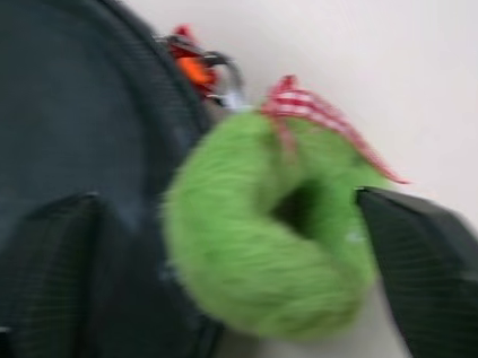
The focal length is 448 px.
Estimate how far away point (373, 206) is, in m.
0.089
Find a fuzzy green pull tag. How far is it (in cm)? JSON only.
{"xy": [271, 224], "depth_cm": 9.0}
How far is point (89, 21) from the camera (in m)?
0.121
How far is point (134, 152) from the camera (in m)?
0.108
